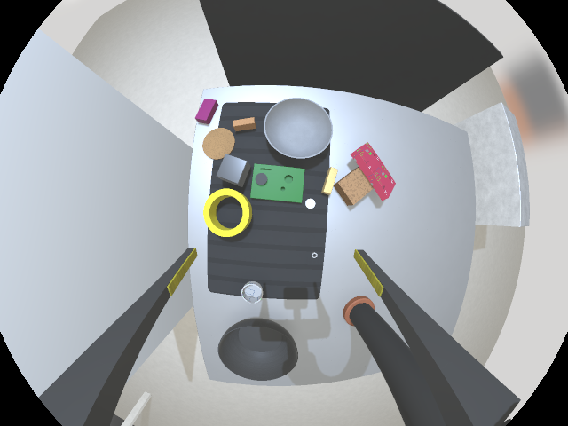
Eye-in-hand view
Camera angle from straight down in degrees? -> 2
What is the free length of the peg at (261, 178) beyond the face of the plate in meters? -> 0.007
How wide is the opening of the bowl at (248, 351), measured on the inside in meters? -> 0.189
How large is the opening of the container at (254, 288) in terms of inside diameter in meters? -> 0.047
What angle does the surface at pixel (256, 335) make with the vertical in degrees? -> 90
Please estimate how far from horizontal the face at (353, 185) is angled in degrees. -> 0
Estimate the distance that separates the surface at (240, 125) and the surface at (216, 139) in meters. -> 0.073
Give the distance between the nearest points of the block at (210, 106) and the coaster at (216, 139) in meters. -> 0.023
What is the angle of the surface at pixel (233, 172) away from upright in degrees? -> 90
